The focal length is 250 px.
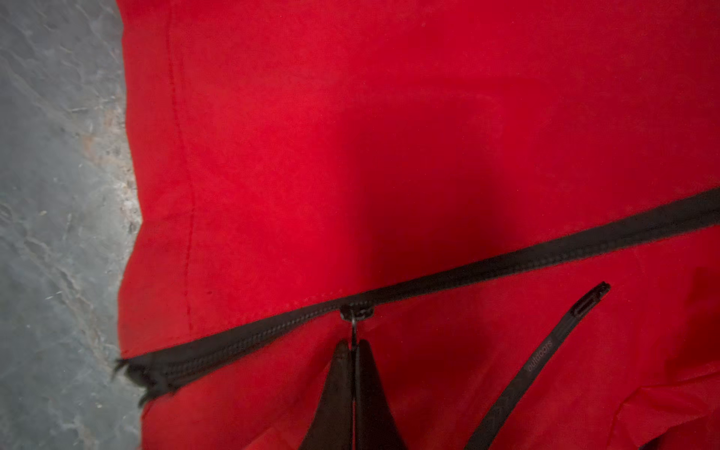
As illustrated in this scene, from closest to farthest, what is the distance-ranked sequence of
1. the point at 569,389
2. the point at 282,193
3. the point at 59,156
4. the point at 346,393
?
the point at 346,393, the point at 282,193, the point at 59,156, the point at 569,389

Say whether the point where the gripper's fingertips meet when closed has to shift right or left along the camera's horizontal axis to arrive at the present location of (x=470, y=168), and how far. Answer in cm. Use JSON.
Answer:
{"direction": "right", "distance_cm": 4.6}

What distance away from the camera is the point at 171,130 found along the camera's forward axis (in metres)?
0.104

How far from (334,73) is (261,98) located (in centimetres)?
2.9

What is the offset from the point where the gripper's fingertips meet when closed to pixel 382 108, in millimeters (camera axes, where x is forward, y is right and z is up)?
(3, 10, 91)

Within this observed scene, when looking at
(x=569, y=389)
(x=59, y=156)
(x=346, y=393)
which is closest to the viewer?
(x=346, y=393)

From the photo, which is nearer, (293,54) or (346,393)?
(346,393)

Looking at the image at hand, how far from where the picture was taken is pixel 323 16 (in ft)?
0.301

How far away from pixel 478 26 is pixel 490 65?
1.5cm

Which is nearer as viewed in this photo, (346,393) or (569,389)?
(346,393)

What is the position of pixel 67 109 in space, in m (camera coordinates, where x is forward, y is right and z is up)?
(0.115, -0.132, 0.046)

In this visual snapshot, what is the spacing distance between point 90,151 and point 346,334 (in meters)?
0.142

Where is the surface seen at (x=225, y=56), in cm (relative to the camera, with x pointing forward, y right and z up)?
(9.3, -4.7, 5.5)

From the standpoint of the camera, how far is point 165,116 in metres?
0.104

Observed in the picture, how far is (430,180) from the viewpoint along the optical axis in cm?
10.1

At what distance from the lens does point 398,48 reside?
0.323ft

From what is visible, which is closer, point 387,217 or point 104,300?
point 387,217

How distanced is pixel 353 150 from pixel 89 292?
0.138m

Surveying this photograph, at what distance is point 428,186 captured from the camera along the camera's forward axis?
101 mm

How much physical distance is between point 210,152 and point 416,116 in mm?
81

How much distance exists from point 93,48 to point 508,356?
0.249m

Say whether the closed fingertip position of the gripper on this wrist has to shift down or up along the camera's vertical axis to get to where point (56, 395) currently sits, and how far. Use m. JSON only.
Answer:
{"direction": "down", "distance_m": 0.025}

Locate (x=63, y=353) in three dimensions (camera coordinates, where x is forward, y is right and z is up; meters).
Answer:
(0.116, -0.134, -0.059)

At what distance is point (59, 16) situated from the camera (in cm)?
11.5

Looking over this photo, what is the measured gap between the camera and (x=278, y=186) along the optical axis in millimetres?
92

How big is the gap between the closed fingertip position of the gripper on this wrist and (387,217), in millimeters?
53

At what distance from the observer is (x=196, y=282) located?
0.328 ft
